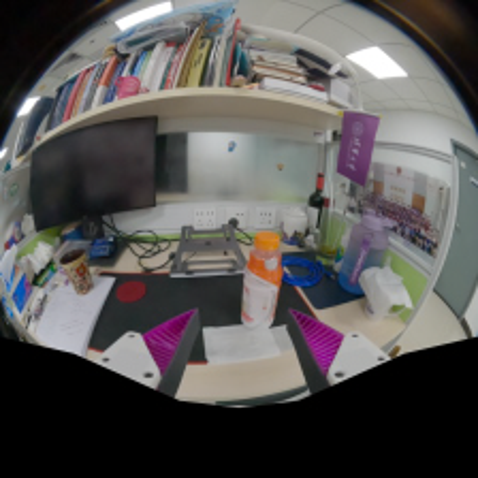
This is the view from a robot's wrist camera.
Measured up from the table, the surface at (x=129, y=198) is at 7.5 inches.
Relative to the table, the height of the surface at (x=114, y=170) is 11.6 inches.
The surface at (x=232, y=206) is 5.3 inches above the table.
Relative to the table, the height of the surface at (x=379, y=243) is 6.5 inches.
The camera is 12.0 inches above the table.
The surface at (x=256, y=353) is 0.0 inches above the table.
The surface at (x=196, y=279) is 0.0 inches above the table.
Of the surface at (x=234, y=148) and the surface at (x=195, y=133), the surface at (x=234, y=148) is lower.
